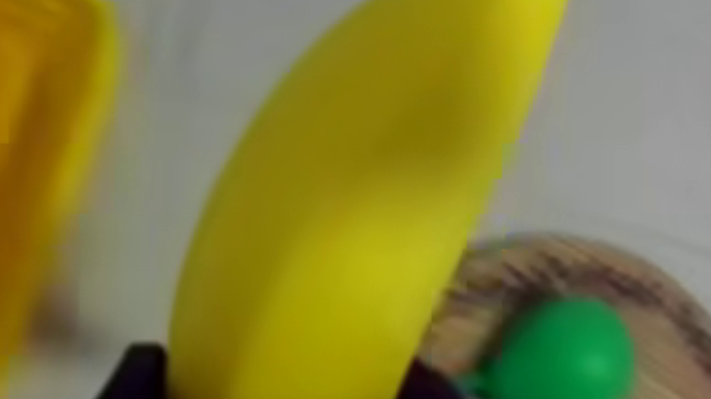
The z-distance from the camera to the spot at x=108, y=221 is 445 millimeters.
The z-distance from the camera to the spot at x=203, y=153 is 467 millimeters.
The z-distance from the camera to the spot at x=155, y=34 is 469 millimeters.
